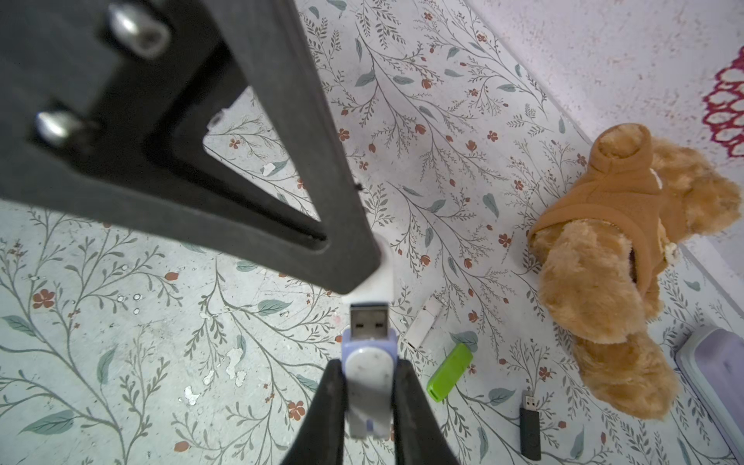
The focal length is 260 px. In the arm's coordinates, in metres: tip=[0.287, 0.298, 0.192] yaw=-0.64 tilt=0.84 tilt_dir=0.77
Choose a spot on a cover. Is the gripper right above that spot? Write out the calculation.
Cover: pixel (384, 275)
Where the gripper would land: (370, 376)
Offset right in the image: about -0.001 m
Offset up in the image: about 0.029 m
Image right, in the arm's axes = (cos(yaw), sin(yaw)) = (cos(-0.64), sin(-0.64)) = (0.802, -0.597)
Image up, in the arm's axes = (-sin(yaw), cos(yaw)) = (0.597, 0.802)
Move = offset right * image right + offset up * image up = -0.001 * (0.802, -0.597) + 0.029 * (0.597, 0.802) = (0.017, 0.024) m
Goal = tip + move = (0.287, 0.298) + (0.017, 0.024) = (0.304, 0.322) m
Distance to move = sqrt(0.017^2 + 0.024^2) = 0.029 m
Lined up (within 0.02 m)? 0.029 >= 0.02, so no
